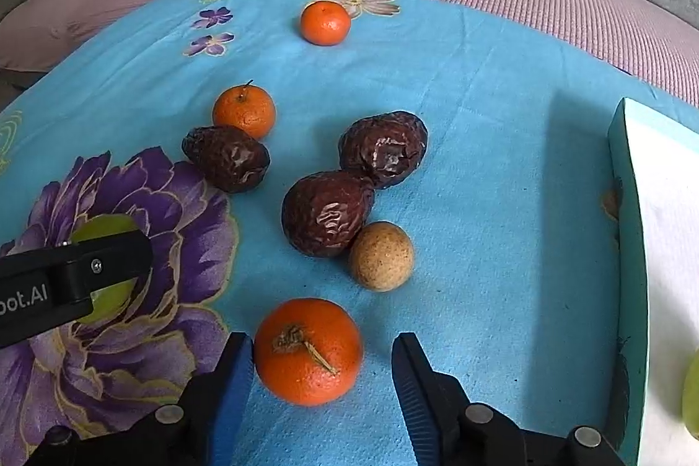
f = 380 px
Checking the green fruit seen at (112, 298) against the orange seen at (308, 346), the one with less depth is the orange.
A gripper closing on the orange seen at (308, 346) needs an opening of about 3 cm.
